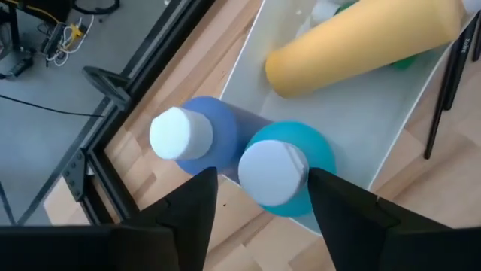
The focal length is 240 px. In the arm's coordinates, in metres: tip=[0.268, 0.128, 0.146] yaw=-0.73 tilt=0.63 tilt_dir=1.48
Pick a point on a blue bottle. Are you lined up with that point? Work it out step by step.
Blue bottle: at (218, 135)
Going straight down, the gripper lands at: (265, 180)
Gap right in the image ≈ -0.031 m
Gap up in the image ≈ 0.024 m
Image right, in the arm's axes = (cos(yaw), sin(yaw)) = (cos(-0.73), sin(-0.73)) = (0.745, -0.667)
Image up, in the arm's axes = (-sin(yaw), cos(yaw)) = (0.667, 0.745)
Move = gap right * image right + gap up * image up = -0.031 * (0.745, -0.667) + 0.024 * (0.667, 0.745) = (-0.007, 0.039) m
Target = tip + move = (0.268, 0.128) + (-0.007, 0.039) = (0.261, 0.167) m
Length of the move = sqrt((-0.007)^2 + 0.039^2) = 0.040 m
Lined up (within 0.02 m)? 0.040 >= 0.02, so no
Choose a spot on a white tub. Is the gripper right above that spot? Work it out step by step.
White tub: at (376, 129)
Going straight down, the gripper lands at: (265, 180)
Gap right in the image ≈ 0.061 m
Gap up in the image ≈ 0.044 m
Image right, in the arm's axes = (cos(yaw), sin(yaw)) = (cos(-0.73), sin(-0.73)) = (0.745, -0.667)
Image up, in the arm's axes = (-sin(yaw), cos(yaw)) = (0.667, 0.745)
Move = gap right * image right + gap up * image up = 0.061 * (0.745, -0.667) + 0.044 * (0.667, 0.745) = (0.075, -0.008) m
Target = tip + move = (0.268, 0.128) + (0.075, -0.008) = (0.343, 0.120) m
Length of the move = sqrt(0.075^2 + (-0.008)^2) = 0.075 m
Lined up (within 0.02 m)? 0.075 >= 0.02, so no
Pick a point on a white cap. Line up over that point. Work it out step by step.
White cap: at (272, 172)
Going straight down, the gripper lands at: (265, 180)
Gap right in the image ≈ 0.007 m
Gap up in the image ≈ 0.004 m
Image right, in the arm's axes = (cos(yaw), sin(yaw)) = (cos(-0.73), sin(-0.73)) = (0.745, -0.667)
Image up, in the arm's axes = (-sin(yaw), cos(yaw)) = (0.667, 0.745)
Move = gap right * image right + gap up * image up = 0.007 * (0.745, -0.667) + 0.004 * (0.667, 0.745) = (0.008, -0.002) m
Target = tip + move = (0.268, 0.128) + (0.008, -0.002) = (0.276, 0.126) m
Length of the move = sqrt(0.008^2 + (-0.002)^2) = 0.008 m
Lined up before the move (within 0.02 m)? 0.008 < 0.02, so yes
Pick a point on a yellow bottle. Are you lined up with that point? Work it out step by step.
Yellow bottle: at (361, 38)
Going straight down, the gripper lands at: (265, 180)
Gap right in the image ≈ 0.049 m
Gap up in the image ≈ 0.097 m
Image right, in the arm's axes = (cos(yaw), sin(yaw)) = (cos(-0.73), sin(-0.73)) = (0.745, -0.667)
Image up, in the arm's axes = (-sin(yaw), cos(yaw)) = (0.667, 0.745)
Move = gap right * image right + gap up * image up = 0.049 * (0.745, -0.667) + 0.097 * (0.667, 0.745) = (0.101, 0.040) m
Target = tip + move = (0.268, 0.128) + (0.101, 0.040) = (0.369, 0.168) m
Length of the move = sqrt(0.101^2 + 0.040^2) = 0.109 m
Lined up (within 0.02 m)? 0.109 >= 0.02, so no
